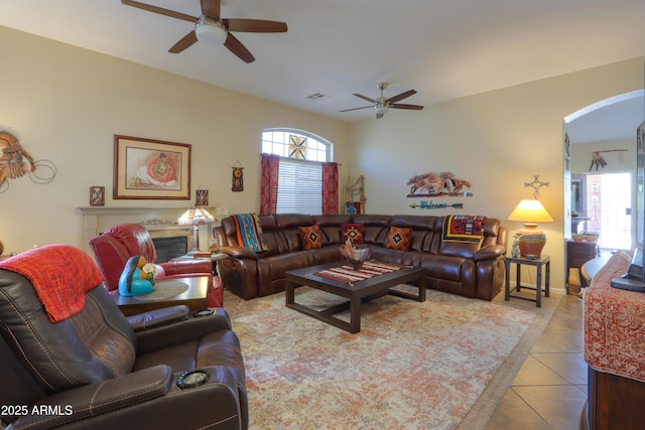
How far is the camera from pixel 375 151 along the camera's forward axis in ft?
20.0

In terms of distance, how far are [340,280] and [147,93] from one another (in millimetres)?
3437

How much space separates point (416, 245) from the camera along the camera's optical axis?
15.7ft

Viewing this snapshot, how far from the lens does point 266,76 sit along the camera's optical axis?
13.5ft

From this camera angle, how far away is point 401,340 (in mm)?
2600

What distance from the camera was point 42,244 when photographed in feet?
10.6

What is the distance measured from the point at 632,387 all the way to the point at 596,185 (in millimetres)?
9598

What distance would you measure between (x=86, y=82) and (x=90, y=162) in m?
0.92

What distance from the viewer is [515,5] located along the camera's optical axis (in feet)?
8.39

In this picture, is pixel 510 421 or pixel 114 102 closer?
pixel 510 421

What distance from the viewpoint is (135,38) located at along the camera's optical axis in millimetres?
3174

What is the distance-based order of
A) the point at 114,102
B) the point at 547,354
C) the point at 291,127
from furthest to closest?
1. the point at 291,127
2. the point at 114,102
3. the point at 547,354

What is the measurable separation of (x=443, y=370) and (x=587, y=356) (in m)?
1.19

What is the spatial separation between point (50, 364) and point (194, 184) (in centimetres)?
356

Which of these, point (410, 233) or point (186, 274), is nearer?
point (186, 274)

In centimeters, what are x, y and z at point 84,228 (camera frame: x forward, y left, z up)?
(344, 277, -15)

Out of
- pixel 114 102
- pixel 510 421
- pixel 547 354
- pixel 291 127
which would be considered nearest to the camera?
pixel 510 421

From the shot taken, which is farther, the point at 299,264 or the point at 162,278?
the point at 299,264

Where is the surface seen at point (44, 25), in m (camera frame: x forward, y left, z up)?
(2.94, 2.76, 1.88)

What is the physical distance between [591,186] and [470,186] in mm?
5934

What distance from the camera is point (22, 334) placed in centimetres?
100

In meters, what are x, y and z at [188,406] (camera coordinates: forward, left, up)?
(1.02, 0.46, -0.66)

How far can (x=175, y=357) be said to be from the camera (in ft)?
4.96
